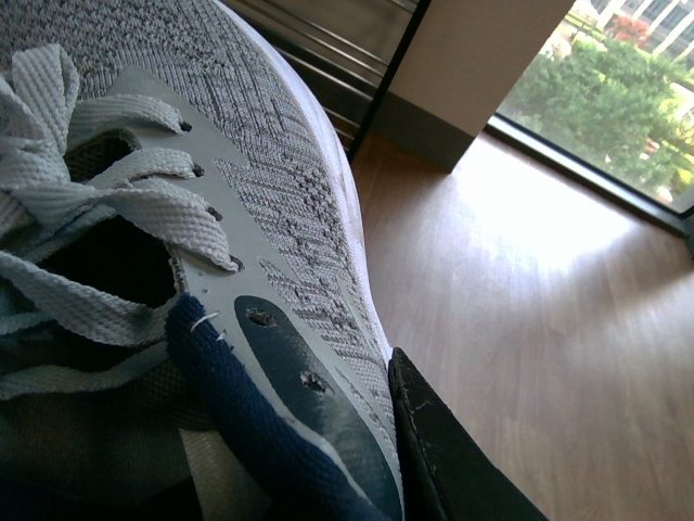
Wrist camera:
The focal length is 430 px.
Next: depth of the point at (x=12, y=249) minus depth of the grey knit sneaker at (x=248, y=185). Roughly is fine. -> -2 centimeters.
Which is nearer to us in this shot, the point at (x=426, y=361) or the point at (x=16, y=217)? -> The point at (x=16, y=217).
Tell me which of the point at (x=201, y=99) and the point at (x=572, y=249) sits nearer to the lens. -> The point at (x=201, y=99).
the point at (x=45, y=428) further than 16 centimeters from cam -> Nope.
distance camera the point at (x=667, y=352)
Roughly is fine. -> 100 centimeters.
